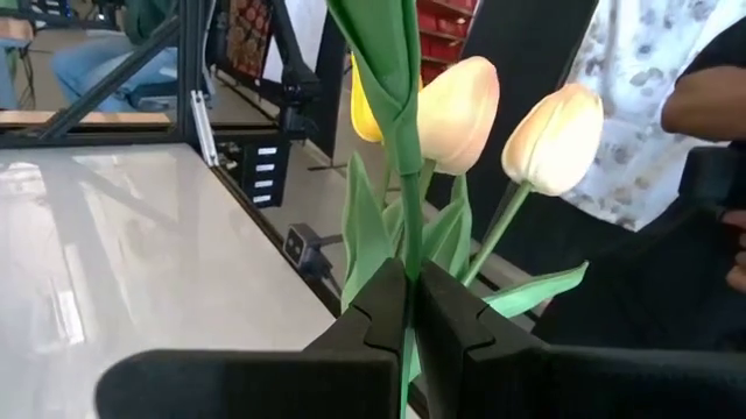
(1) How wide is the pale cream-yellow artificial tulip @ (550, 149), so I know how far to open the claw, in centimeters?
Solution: That'd be about 3.1 cm.
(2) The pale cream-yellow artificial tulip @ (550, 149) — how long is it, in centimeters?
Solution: About 4.4 cm.
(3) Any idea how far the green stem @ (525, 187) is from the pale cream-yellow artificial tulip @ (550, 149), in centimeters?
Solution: It comes to 2.0 cm.
